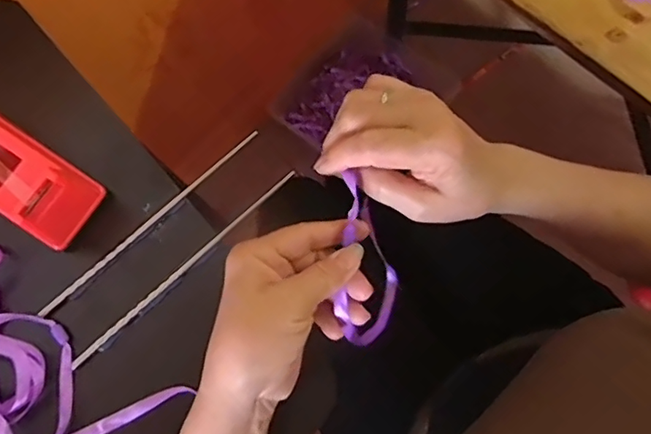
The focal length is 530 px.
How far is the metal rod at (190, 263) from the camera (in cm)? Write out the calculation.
Opposite edges: (72, 368), (295, 171)
Physical size ≈ 23.5 cm
Size in pixels = sqrt((295 - 72)^2 + (368 - 171)^2) = 298 px
Depth = focal length * physical size / size in pixels = 530 * 23.5 / 298 = 41.8 cm
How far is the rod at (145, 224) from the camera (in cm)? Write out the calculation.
Opposite edges: (39, 317), (258, 133)
Physical size ≈ 23.3 cm
Size in pixels = sqrt((258 - 39)^2 + (317 - 133)^2) = 286 px
Depth = focal length * physical size / size in pixels = 530 * 23.3 / 286 = 43.2 cm
